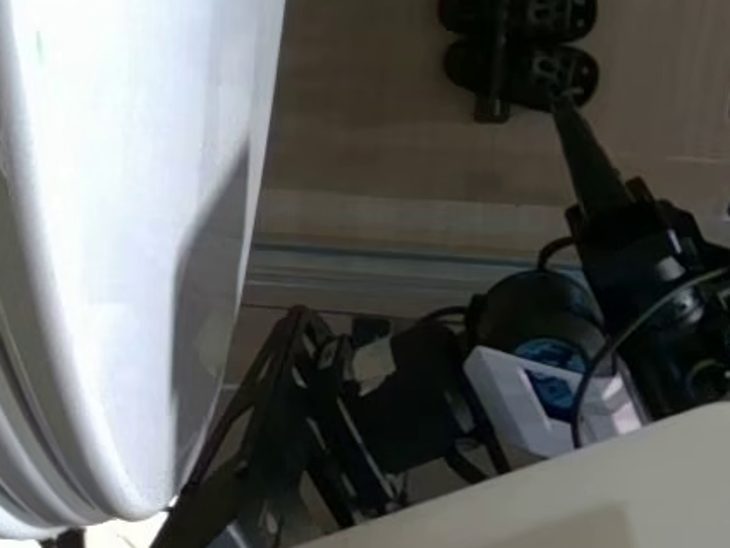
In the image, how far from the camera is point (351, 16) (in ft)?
6.098

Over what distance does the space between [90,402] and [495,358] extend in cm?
46.6

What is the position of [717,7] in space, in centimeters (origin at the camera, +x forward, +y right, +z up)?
(184.6, 53.1, 40.2)

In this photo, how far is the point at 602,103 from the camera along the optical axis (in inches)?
73.71

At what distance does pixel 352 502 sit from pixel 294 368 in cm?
9.2

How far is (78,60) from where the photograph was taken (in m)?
0.191

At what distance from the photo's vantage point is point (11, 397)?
0.215 metres

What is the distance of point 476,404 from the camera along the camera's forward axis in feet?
2.252

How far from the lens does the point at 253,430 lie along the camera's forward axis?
0.599 m

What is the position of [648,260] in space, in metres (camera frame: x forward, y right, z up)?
(0.649, 0.154, 0.005)

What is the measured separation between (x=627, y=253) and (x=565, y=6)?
48.99 inches

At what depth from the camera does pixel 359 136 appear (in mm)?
1894

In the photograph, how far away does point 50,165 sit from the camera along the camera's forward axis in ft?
0.596

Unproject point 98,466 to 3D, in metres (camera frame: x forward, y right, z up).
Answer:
(0.243, -0.060, -0.043)

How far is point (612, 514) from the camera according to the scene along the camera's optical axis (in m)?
0.392
